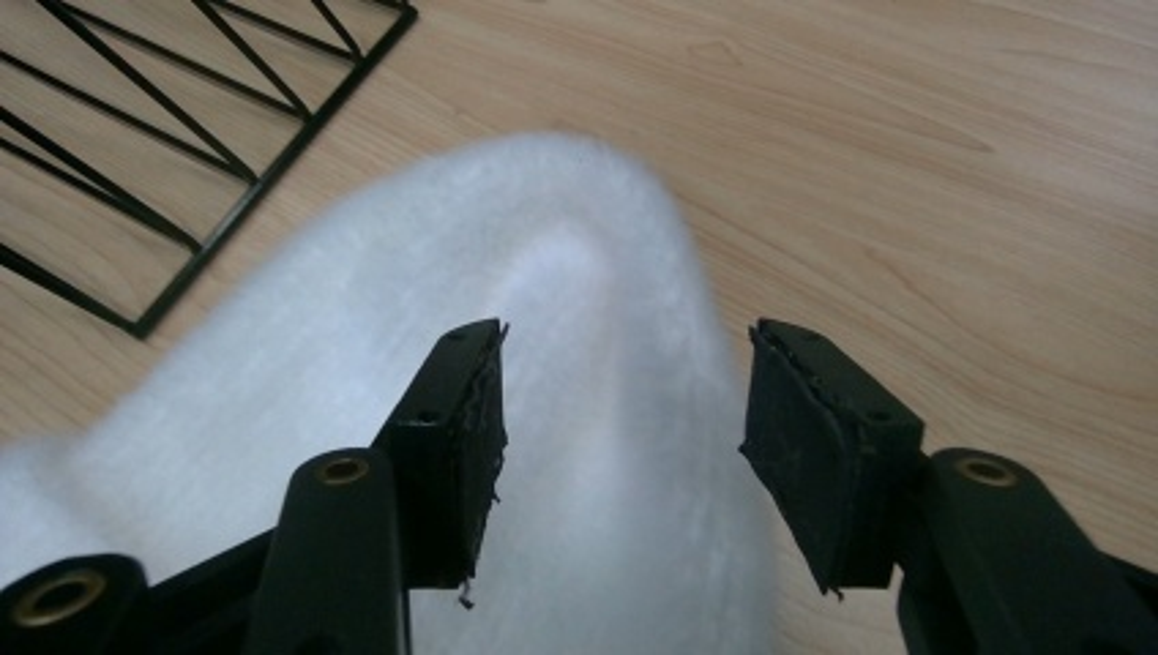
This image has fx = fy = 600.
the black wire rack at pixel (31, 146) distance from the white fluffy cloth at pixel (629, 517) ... 26 cm
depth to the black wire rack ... 22 cm
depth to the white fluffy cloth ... 16 cm
